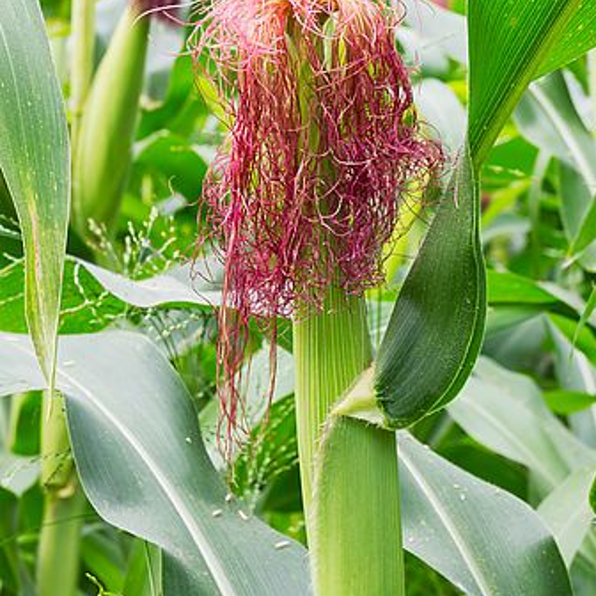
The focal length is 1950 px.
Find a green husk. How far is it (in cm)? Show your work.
Location: (109, 130)
Edge pixels: (87, 240), (133, 9)
Apparent span = √((133 − 87)² + (240 − 9)²) = 236 px
Real span ≈ 14.0 cm
Depth = focal length × real span / apparent span = 1950 × 14.0 / 236 = 115.7 cm
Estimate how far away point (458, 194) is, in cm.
77.7
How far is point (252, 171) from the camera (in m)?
0.791
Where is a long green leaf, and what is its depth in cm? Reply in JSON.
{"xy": [525, 48], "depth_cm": 78.7}
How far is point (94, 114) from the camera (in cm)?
116.1
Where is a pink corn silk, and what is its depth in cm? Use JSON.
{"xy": [302, 135], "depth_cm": 77.5}
